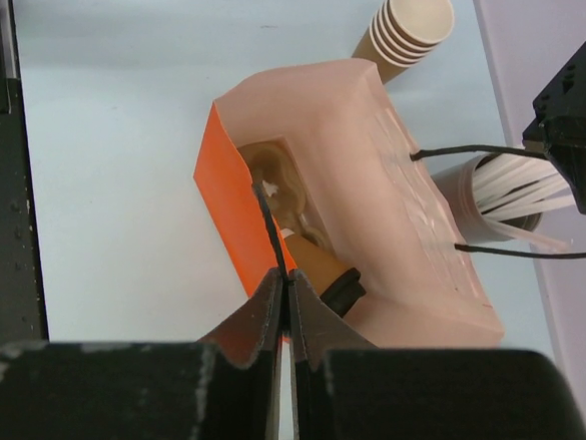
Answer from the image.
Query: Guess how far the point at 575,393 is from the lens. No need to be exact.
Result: Approximately 63 cm
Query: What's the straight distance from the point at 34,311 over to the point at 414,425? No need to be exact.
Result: Approximately 48 cm
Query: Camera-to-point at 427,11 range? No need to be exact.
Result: Approximately 50 cm
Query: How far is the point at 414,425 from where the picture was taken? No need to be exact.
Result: Approximately 3 cm
